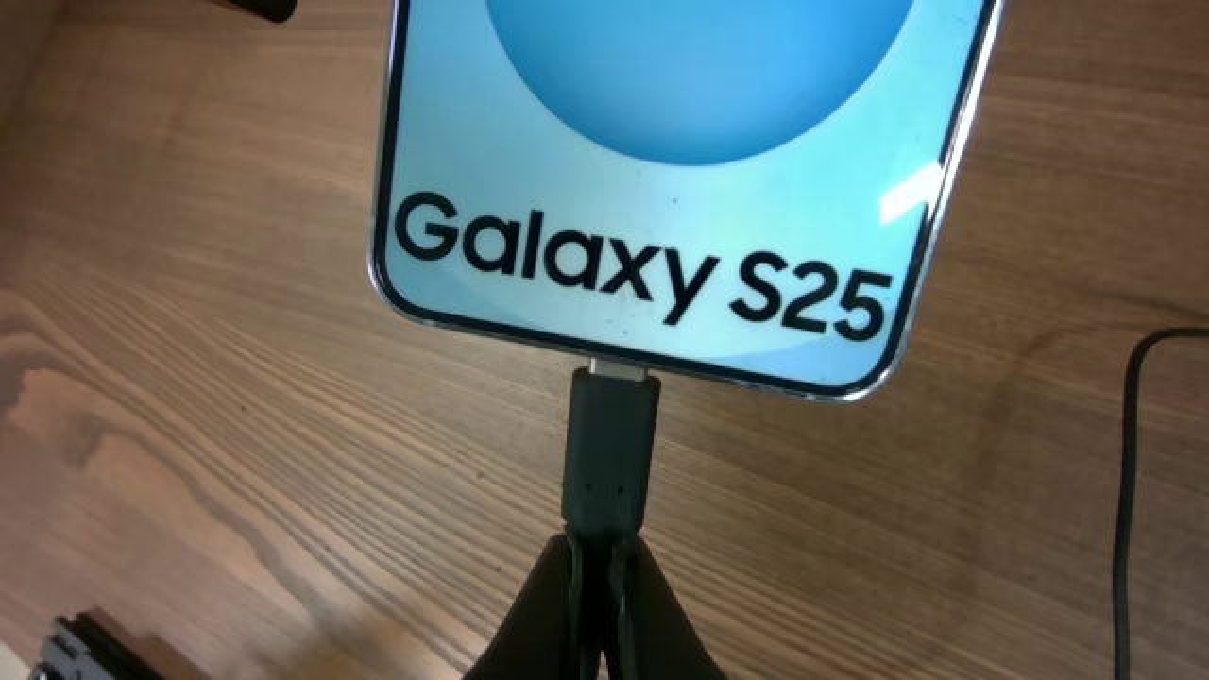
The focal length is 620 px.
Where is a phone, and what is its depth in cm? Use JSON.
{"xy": [669, 161], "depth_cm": 7.0}
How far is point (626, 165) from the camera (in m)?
0.071
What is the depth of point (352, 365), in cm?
40.9
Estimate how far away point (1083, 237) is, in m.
0.283
